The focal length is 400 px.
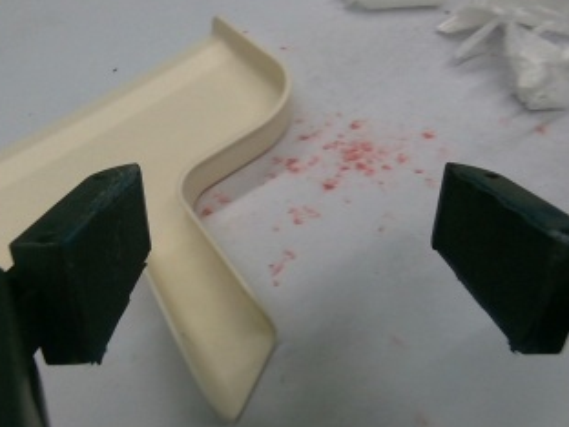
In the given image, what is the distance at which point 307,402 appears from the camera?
0.401ft

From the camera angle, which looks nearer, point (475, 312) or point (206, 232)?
point (475, 312)

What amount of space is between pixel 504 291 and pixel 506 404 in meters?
0.053

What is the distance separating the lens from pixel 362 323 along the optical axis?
0.134 meters

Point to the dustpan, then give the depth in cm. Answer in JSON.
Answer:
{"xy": [159, 141], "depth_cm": 19.6}

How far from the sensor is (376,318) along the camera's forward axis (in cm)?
13.4

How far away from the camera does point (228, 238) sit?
0.159m

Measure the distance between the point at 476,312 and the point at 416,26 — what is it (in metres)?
0.164

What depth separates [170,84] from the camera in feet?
0.718

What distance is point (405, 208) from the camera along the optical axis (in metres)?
0.157

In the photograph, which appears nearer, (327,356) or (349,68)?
(327,356)

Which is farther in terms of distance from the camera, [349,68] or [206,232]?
[349,68]

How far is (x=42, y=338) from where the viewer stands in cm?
7.2

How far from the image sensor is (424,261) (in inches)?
5.65

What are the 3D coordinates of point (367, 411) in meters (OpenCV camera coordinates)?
(0.025, 0.059, 0.119)

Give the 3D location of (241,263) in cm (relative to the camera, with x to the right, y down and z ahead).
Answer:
(-1.7, 1.9, 15.2)

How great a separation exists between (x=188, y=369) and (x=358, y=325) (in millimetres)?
59
